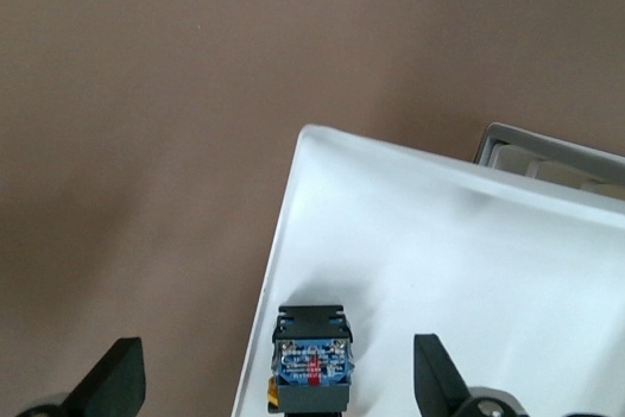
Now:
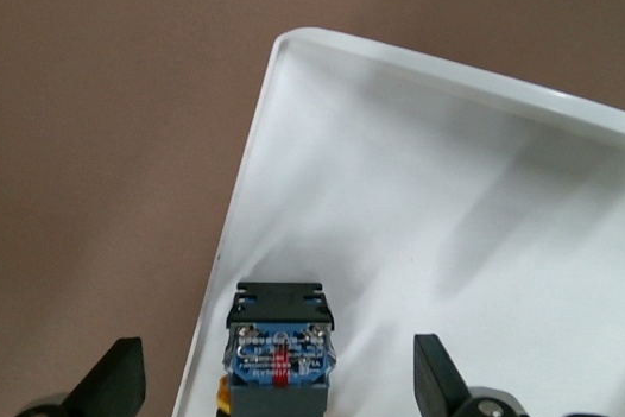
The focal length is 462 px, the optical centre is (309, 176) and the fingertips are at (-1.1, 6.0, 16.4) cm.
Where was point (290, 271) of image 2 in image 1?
[319, 297]
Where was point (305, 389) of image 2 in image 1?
[333, 386]
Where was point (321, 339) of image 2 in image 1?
[342, 350]
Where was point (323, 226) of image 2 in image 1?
[344, 263]
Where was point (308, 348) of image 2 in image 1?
[333, 357]
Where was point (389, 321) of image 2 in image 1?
[397, 331]
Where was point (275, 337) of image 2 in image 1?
[309, 349]
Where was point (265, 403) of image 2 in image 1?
[303, 397]
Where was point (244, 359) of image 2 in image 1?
[286, 365]
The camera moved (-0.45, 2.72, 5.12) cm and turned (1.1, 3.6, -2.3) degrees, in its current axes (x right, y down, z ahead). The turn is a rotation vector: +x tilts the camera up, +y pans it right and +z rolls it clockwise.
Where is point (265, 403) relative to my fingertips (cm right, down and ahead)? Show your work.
Match in image 1: (303, 397)
Lens distortion: small
Without the rotation = (303, 397) rotated by (-1.1, -3.6, 2.3) degrees = (265, 408)
Parallax in y = 408 - 403 = 5 px, too small to triangulate
Estimated depth ≈ 18.4 cm
Right of the camera = (x - centre x) * depth / focal length = (265 - 309) * 18.4 / 462 = -1.8 cm
Down from the camera = (y - centre y) * depth / focal length = (403 - 176) * 18.4 / 462 = 9.0 cm
Offset = (right, down, depth) - fingertips = (-1.8, 9.0, 18.4) - (-1.1, 6.0, 16.4) = (-0.7, 3.0, 2.0) cm
Would the fingertips close on that exact spot? no
